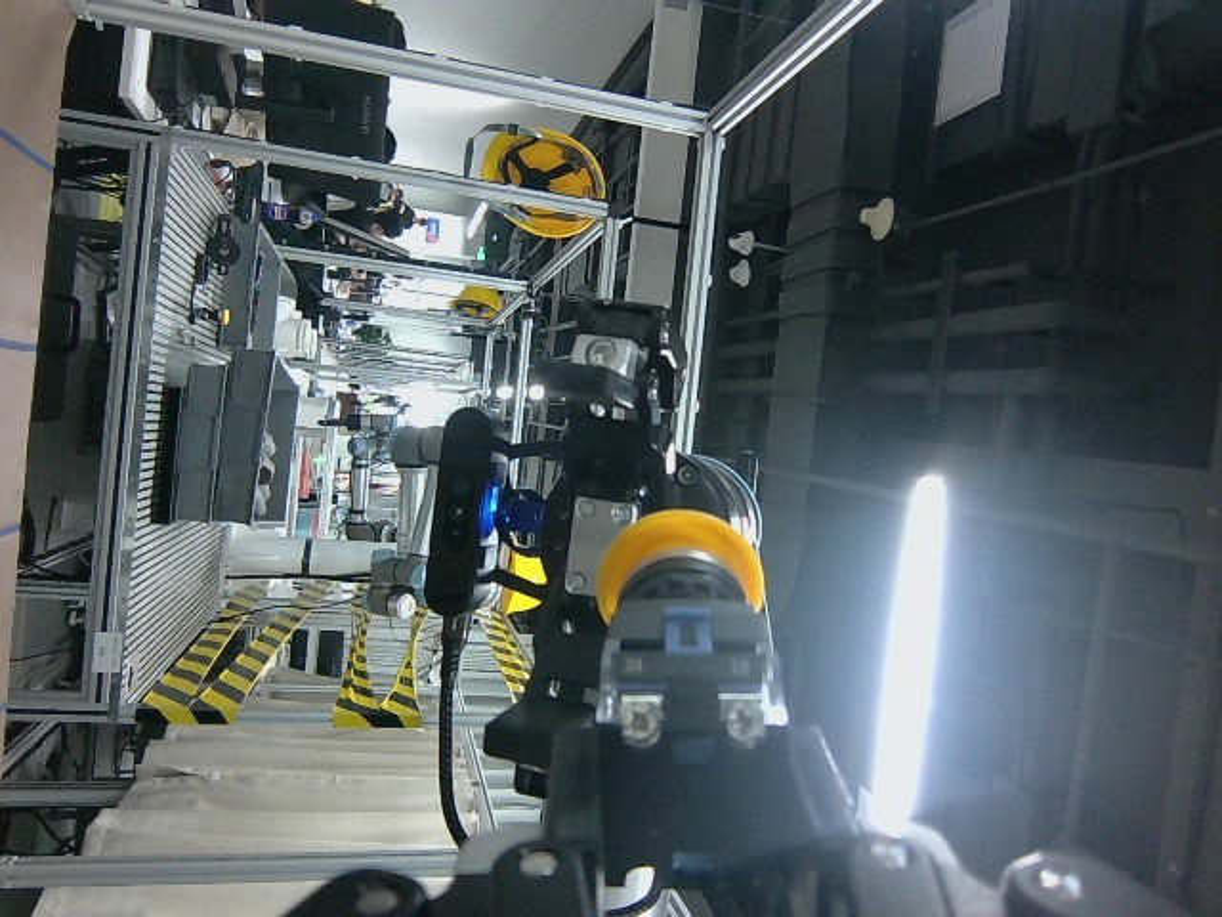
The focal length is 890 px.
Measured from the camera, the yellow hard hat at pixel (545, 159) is 203.8 centimetres away.
